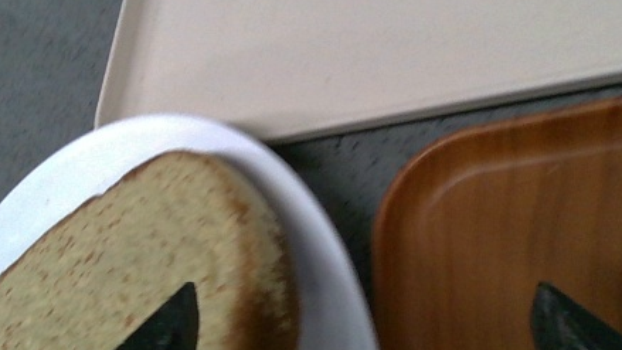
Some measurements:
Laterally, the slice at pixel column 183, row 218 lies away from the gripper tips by 4.2 cm to the left.
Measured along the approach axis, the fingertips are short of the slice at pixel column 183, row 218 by 5.0 cm.
